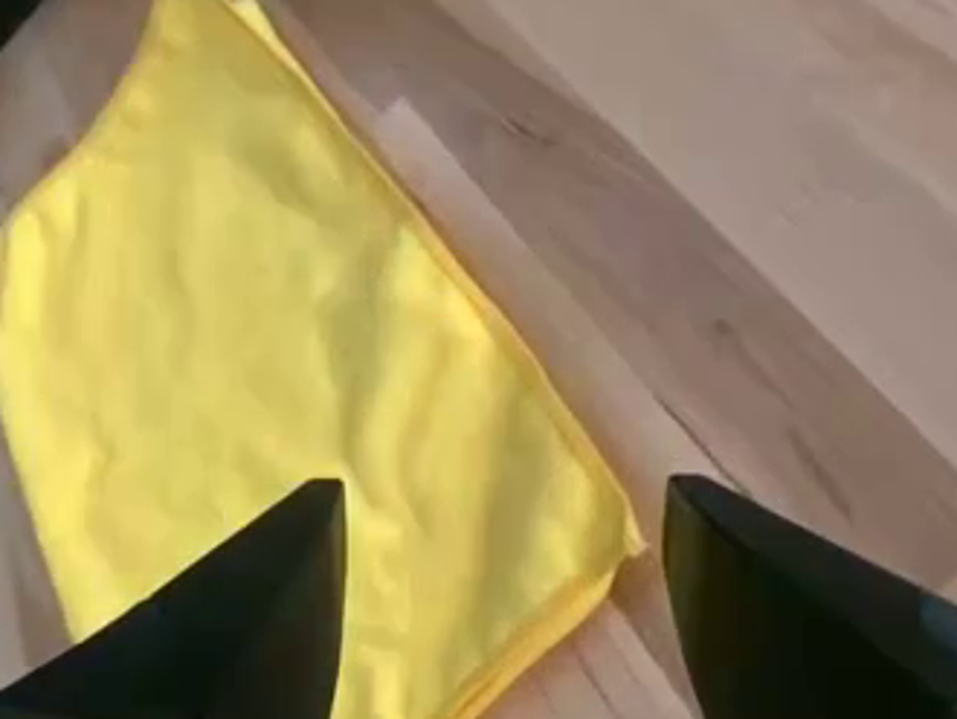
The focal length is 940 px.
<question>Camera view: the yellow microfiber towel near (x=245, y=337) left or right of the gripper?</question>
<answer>Confirmed: left.</answer>
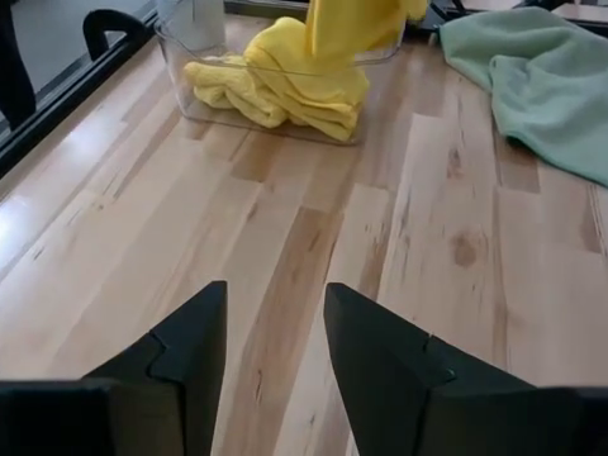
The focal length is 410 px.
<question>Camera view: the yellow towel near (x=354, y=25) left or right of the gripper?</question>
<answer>Confirmed: right.</answer>
